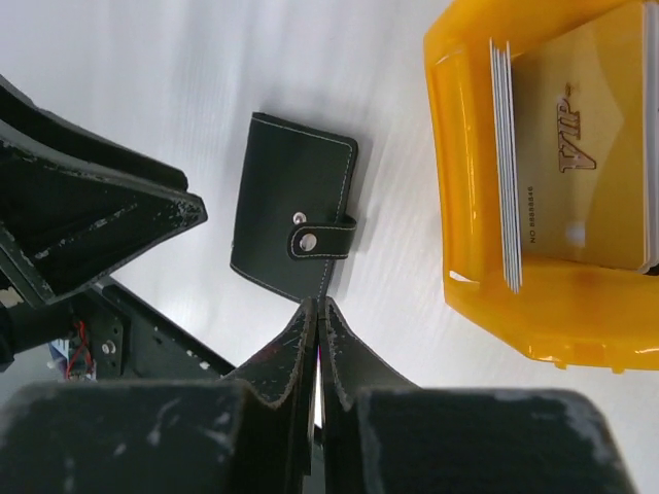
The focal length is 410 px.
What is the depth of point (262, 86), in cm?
25.1
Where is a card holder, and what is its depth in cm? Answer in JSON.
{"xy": [293, 231], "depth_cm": 21.2}
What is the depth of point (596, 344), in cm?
11.7
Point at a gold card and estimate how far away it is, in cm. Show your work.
Location: (578, 84)
Edges: (577, 28), (581, 261)
Size in the image = sqrt((581 - 577)^2 + (261 - 28)^2) = 233 px
True size ≈ 8.6 cm
Distance = focal length * true size / size in the image = 410 * 8.6 / 233 = 15.1 cm
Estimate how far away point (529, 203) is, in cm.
17.5
